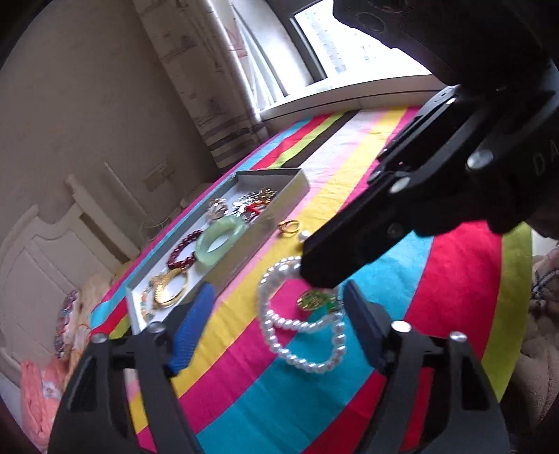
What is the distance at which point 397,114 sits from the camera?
0.349m

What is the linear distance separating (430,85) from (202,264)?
0.551m

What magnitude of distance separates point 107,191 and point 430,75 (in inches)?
52.10

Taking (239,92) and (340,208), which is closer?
(340,208)

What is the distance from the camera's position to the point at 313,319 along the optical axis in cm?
15.2

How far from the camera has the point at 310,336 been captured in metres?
0.144

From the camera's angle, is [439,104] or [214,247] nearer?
[439,104]

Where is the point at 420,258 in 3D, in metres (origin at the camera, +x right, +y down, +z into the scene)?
(0.111, 0.023, 0.142)

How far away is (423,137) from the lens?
0.255 feet

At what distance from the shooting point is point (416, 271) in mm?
136

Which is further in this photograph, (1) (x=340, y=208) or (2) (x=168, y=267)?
(2) (x=168, y=267)

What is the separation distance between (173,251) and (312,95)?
54.6 centimetres

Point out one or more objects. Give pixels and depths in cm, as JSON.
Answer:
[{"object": "tray", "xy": [287, 196], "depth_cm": 25.7}]

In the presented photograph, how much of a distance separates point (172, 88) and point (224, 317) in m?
1.249

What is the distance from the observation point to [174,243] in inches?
13.17

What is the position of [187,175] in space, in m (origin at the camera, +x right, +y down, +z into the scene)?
(-0.512, -0.307, 1.107)

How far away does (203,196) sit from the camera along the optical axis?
49.0 centimetres

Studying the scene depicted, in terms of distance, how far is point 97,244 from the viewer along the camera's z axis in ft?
2.678
